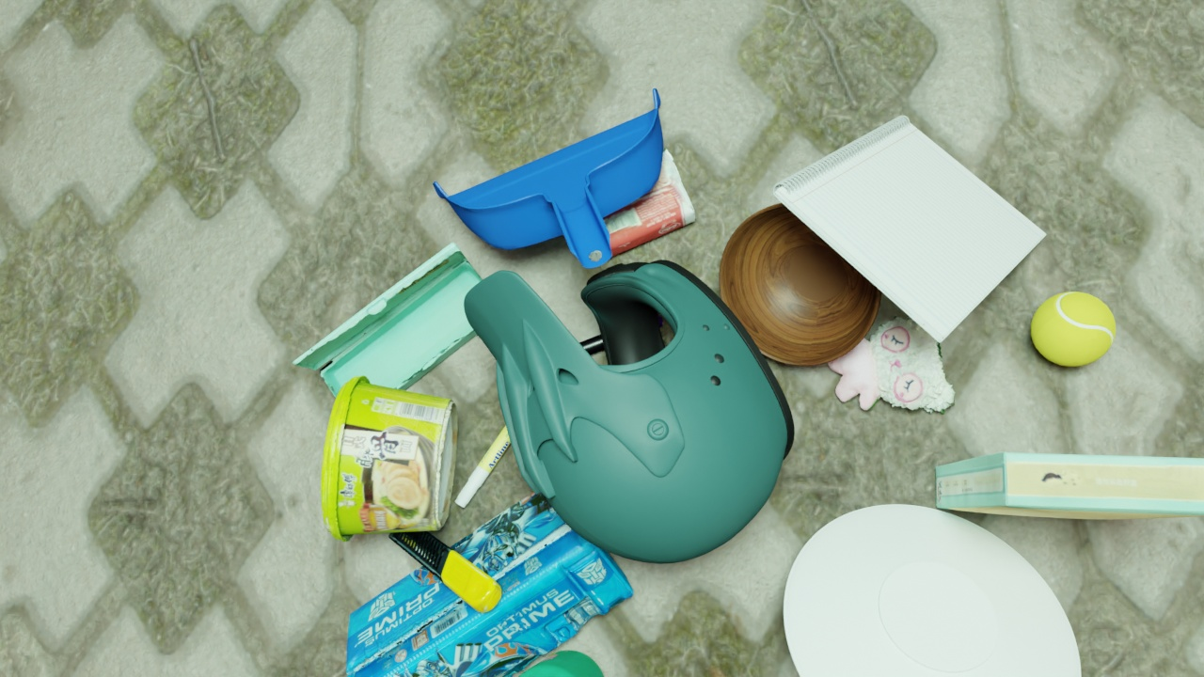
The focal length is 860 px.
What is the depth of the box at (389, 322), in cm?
82.0
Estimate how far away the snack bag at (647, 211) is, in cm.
84.8
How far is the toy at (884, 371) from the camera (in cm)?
78.1
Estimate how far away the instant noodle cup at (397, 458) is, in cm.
77.1
